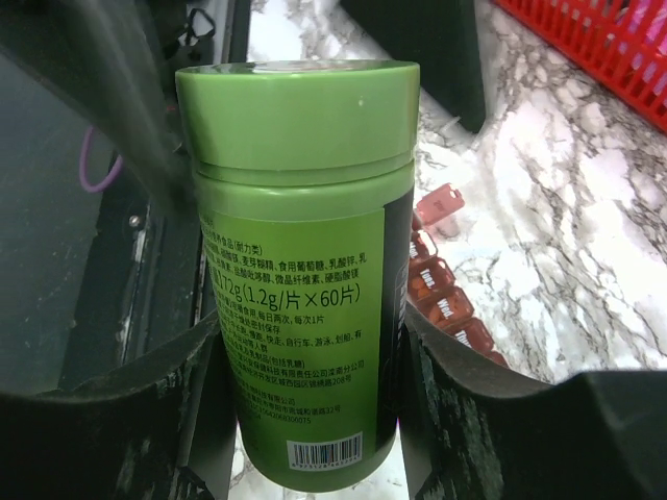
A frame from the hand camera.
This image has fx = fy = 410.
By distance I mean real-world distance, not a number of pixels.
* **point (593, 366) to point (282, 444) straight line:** 0.29 m
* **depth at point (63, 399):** 0.05 m
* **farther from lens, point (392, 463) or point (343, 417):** point (392, 463)
